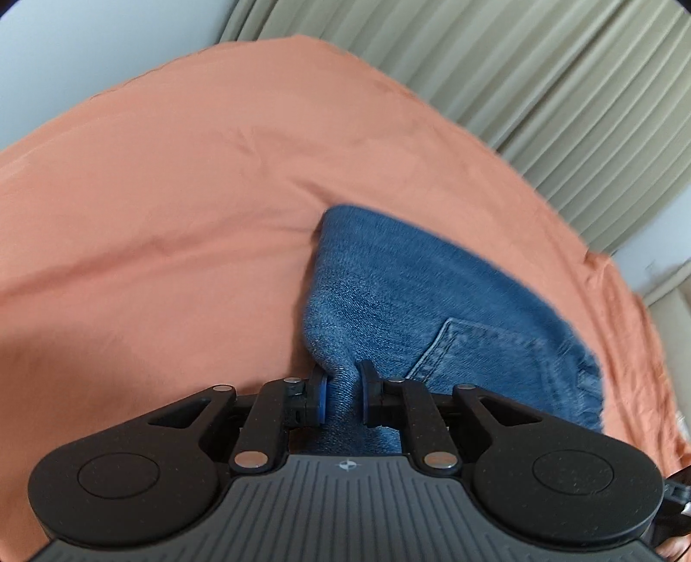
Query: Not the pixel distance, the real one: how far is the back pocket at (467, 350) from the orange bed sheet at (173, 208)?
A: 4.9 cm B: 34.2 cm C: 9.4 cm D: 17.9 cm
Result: D: 17.9 cm
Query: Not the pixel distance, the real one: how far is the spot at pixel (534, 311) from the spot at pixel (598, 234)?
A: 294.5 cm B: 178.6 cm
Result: B: 178.6 cm
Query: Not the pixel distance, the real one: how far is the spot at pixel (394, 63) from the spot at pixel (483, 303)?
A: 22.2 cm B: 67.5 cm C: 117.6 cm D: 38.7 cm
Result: C: 117.6 cm
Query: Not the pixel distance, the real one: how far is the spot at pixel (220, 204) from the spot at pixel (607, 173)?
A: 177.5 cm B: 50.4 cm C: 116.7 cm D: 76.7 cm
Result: A: 177.5 cm
